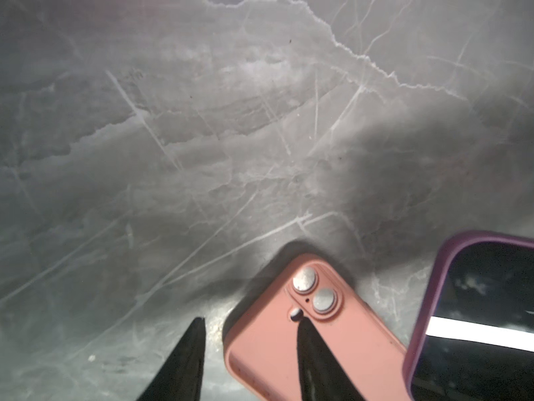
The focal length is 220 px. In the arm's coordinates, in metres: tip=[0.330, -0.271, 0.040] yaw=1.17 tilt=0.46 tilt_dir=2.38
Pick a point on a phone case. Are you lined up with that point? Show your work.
Phone case: at (260, 344)
Spot straight below the gripper: (241, 300)
Error right in the image ≈ 0.011 m
Error up in the image ≈ -0.025 m
Image right, in the arm's axes = (cos(yaw), sin(yaw)) = (cos(1.17), sin(1.17)) = (0.390, 0.921)
Image up, in the arm's axes = (-sin(yaw), cos(yaw)) = (-0.921, 0.390)
Move = error right * image right + error up * image up = 0.011 * (0.390, 0.921) + (-0.025) * (-0.921, 0.390) = (0.027, 0.000) m
Goal = tip + move = (0.330, -0.271) + (0.027, 0.000) = (0.357, -0.271) m
Length of the move = sqrt(0.027^2 + 0.000^2) = 0.027 m
Lined up (within 0.02 m)? 0.027 >= 0.02, so no
